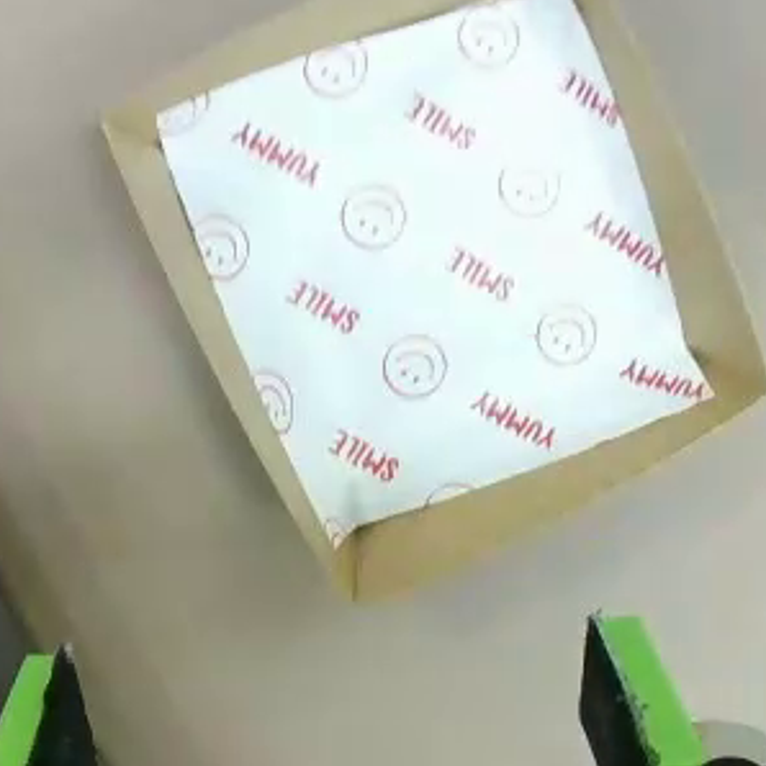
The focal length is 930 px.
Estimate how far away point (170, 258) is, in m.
0.249
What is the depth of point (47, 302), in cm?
25.4
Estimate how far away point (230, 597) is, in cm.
26.9
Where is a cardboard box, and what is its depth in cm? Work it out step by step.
Pixel: (409, 548)
Edges: (214, 367), (676, 136)
Span in pixels = sqrt((676 - 214)^2 + (367 - 136)^2) = 517 px
Real span ≈ 13.8 cm
Distance = focal length * real span / span in pixels = 930 * 13.8 / 517 = 24.8 cm
